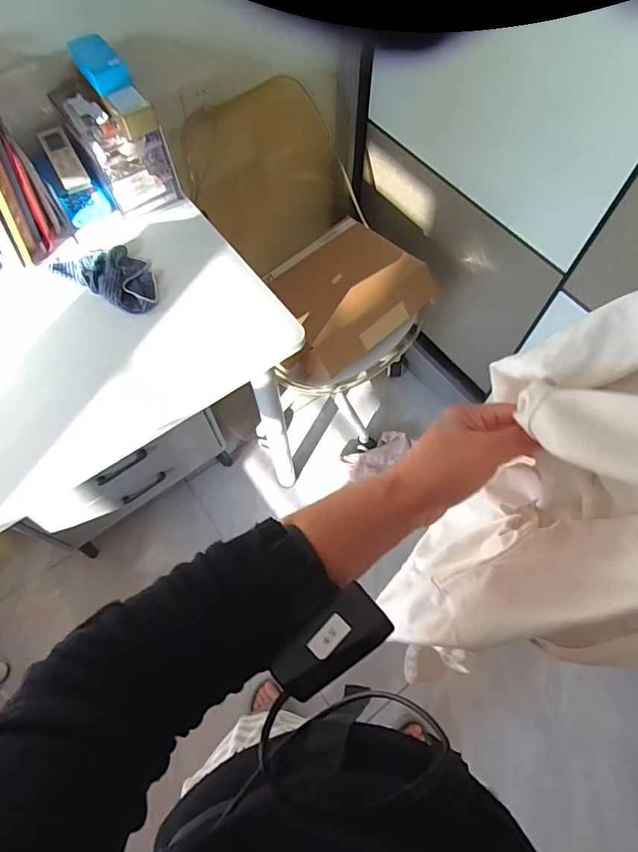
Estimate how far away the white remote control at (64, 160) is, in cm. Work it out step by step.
Opposite edges: (48, 129), (81, 191)
Physical size parallel to the image plane ≈ 12.2 cm
Size in pixels = √((81 - 48)² + (191 - 129)²) = 70 px
Focal length ≈ 470 px
Depth = focal length × physical size / size in pixels = 470 × 12.2 / 70 = 81.9 cm
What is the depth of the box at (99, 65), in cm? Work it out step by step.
Opposite edges: (77, 37), (120, 89)
Physical size parallel to the image plane ≈ 10.4 cm
Size in pixels = √((120 - 77)² + (89 - 37)²) = 67 px
Depth = focal length × physical size / size in pixels = 470 × 10.4 / 67 = 73.0 cm
